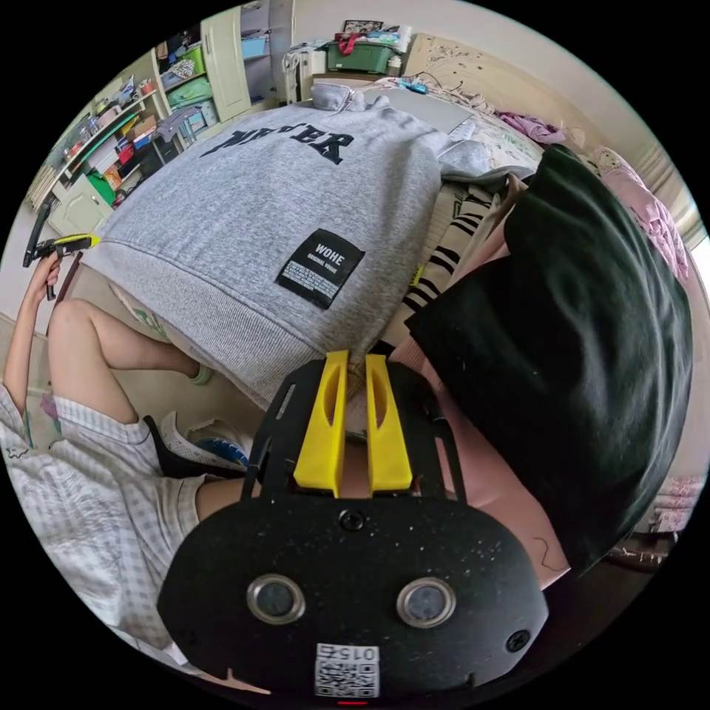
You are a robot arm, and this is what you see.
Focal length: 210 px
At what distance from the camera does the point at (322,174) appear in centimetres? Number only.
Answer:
26.3
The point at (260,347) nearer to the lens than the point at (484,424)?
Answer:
no
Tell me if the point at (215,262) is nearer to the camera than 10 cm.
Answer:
no
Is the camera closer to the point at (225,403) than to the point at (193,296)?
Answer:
no
